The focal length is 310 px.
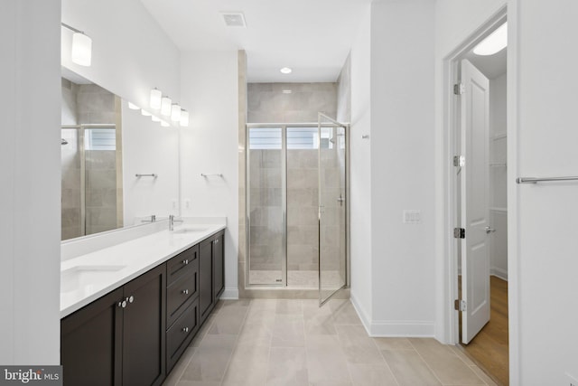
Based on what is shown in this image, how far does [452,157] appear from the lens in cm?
245

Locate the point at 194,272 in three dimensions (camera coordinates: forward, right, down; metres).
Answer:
(2.55, -0.79, 0.66)

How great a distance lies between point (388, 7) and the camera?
2.65 m

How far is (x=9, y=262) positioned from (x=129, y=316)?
1.00 metres

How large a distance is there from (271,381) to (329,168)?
2.18 metres

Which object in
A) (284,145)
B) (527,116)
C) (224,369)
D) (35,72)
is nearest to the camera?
(35,72)

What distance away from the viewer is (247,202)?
3.68 meters

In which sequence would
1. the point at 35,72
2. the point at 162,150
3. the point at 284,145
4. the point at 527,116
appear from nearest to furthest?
the point at 35,72
the point at 527,116
the point at 162,150
the point at 284,145

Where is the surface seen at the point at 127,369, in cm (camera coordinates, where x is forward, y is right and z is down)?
(148, -78, 85)

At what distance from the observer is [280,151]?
12.4 ft

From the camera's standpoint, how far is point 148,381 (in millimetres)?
1698

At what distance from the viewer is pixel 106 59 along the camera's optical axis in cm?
230

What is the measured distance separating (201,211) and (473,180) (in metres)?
2.81

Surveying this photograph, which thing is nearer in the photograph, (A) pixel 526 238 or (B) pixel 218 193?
(A) pixel 526 238

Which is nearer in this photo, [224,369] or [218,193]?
[224,369]

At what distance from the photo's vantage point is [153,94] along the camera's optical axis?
9.64 feet

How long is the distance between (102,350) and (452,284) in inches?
95.0

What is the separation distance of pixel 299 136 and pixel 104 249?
2.43 metres

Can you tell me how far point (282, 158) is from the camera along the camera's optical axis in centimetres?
376

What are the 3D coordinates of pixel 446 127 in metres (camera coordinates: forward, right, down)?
(2.46, 1.27, -0.52)

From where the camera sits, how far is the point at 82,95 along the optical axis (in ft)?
6.69

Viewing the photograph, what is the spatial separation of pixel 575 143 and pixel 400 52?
1.67 meters

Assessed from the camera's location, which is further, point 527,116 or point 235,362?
point 235,362
